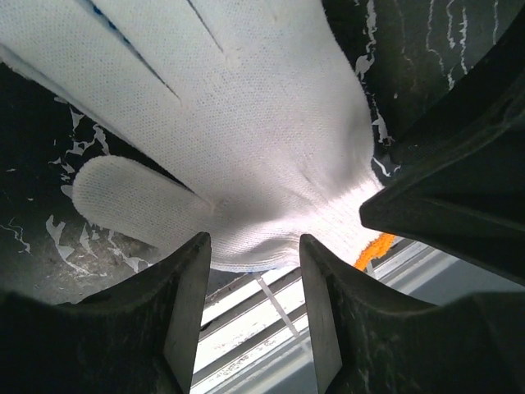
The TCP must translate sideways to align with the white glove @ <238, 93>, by 0.8 cm left.
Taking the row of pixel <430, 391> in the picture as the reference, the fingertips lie above it.
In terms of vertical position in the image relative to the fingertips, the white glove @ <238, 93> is further up.
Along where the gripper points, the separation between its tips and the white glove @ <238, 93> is 5.1 cm.
